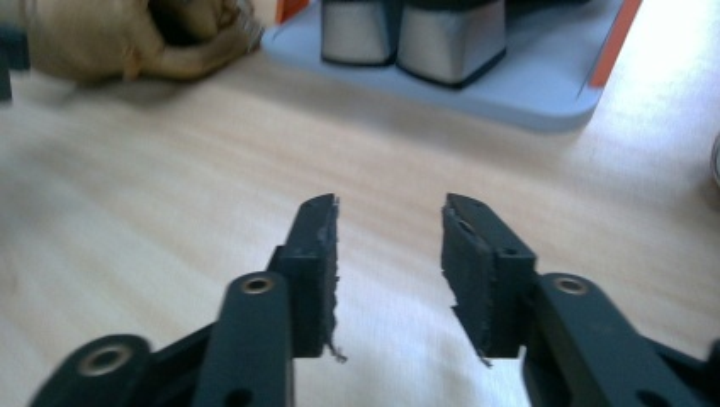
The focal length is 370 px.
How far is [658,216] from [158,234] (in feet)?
0.78

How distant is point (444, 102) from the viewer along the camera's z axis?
220 millimetres

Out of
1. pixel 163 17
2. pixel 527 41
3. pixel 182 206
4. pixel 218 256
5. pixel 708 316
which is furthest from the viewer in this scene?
pixel 163 17

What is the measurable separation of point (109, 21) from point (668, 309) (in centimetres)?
32.7

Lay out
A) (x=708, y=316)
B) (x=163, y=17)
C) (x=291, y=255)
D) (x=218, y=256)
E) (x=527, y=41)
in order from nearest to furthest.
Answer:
(x=291, y=255), (x=708, y=316), (x=218, y=256), (x=527, y=41), (x=163, y=17)

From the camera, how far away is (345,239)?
175 mm

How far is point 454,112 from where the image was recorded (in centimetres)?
21.8

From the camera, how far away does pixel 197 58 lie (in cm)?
27.3

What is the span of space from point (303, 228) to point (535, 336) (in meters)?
0.05

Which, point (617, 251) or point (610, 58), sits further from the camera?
point (610, 58)

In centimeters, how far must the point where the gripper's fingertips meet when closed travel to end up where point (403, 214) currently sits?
6.7

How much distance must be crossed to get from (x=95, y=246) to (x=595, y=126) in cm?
27.4

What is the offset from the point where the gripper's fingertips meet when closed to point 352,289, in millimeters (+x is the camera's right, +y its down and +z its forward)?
(-12, 31, 46)

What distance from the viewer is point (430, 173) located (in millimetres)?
192

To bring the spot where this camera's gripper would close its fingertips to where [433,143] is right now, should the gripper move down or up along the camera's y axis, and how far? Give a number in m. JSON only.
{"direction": "up", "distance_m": 0.040}

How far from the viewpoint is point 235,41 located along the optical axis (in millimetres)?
295

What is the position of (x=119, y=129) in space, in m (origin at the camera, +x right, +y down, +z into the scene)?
(-0.171, -0.052, 0.262)

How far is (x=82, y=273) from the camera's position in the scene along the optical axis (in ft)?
0.61

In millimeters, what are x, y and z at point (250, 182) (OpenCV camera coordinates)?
(-61, -11, 208)

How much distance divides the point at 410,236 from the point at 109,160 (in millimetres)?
207

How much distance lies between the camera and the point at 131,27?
23.0cm

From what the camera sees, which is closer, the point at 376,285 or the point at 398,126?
the point at 376,285

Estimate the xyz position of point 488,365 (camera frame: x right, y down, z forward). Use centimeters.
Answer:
(4.5, 5.7, 12.9)

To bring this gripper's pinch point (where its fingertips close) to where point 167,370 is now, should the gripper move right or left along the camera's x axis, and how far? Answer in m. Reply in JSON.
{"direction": "left", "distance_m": 0.040}

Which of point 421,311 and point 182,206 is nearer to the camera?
point 421,311

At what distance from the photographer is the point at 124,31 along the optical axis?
0.23 meters

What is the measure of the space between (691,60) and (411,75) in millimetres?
163
